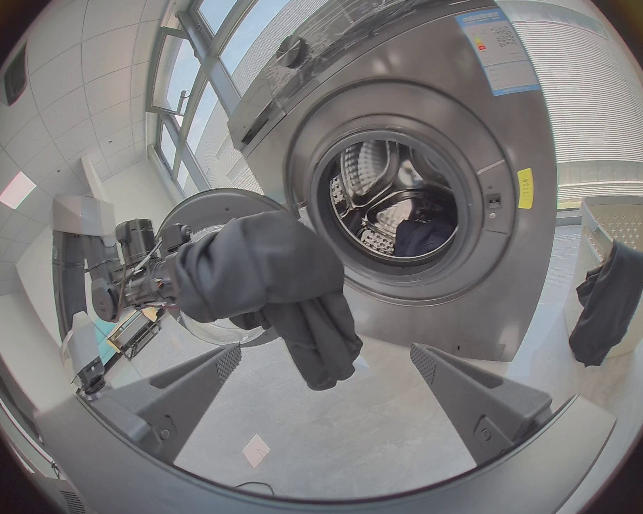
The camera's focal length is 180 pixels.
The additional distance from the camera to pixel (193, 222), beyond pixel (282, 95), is 110 mm.
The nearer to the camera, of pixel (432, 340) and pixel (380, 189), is pixel (432, 340).
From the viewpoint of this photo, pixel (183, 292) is 136 mm away.
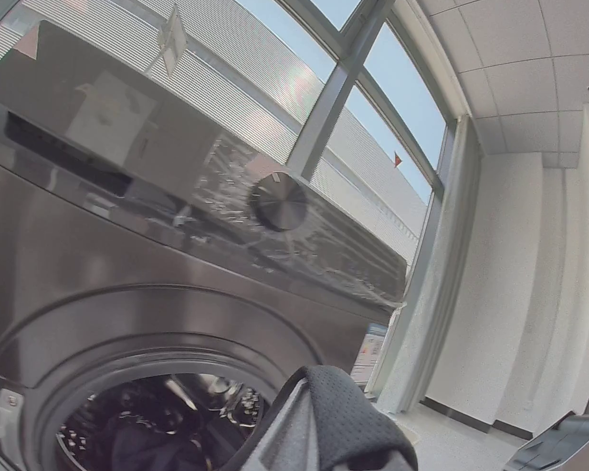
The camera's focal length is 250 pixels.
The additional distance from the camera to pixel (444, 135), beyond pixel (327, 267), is 1877 mm.
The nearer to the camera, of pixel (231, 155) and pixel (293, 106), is pixel (231, 155).
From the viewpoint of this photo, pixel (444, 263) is 1717 mm away.
